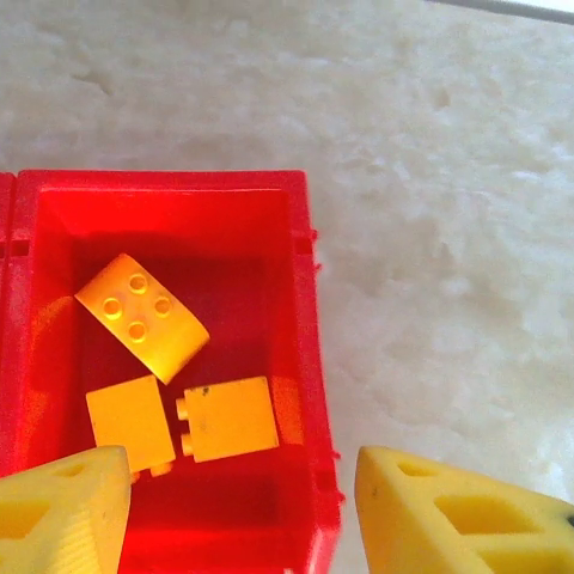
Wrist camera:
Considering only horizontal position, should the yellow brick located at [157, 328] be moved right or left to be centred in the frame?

right

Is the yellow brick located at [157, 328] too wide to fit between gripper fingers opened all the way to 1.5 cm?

Yes

